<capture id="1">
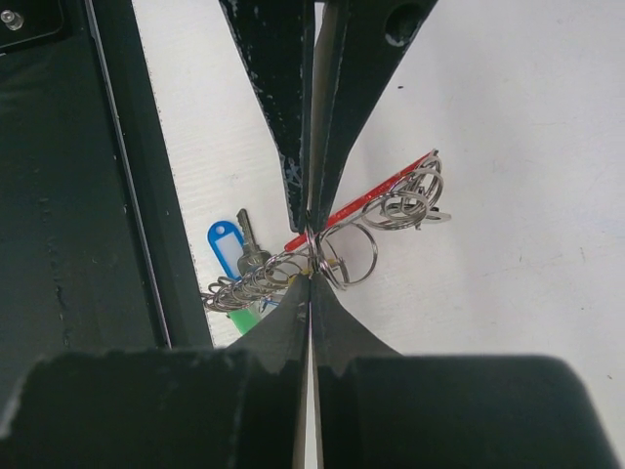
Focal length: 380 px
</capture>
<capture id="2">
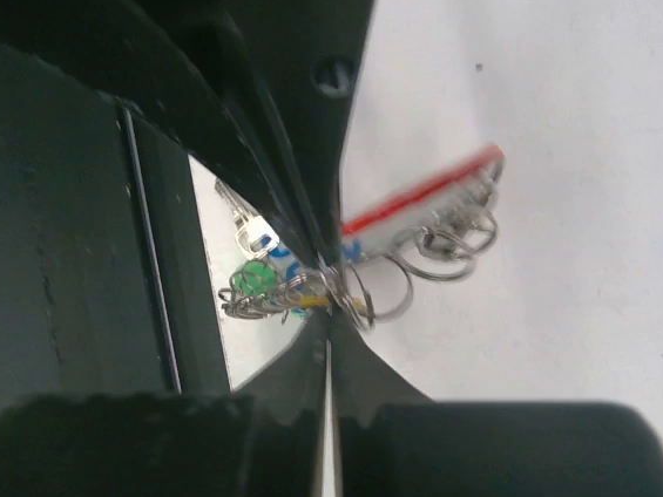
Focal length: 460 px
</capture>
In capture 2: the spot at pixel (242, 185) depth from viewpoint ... 10.7 cm
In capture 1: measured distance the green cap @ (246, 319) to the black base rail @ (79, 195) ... 15.2 cm
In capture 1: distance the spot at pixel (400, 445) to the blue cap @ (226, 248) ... 25.2 cm
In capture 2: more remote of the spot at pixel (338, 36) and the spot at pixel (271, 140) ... the spot at pixel (271, 140)
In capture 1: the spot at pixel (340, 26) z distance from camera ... 8.3 cm
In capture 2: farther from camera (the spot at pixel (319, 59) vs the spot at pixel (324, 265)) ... the spot at pixel (324, 265)
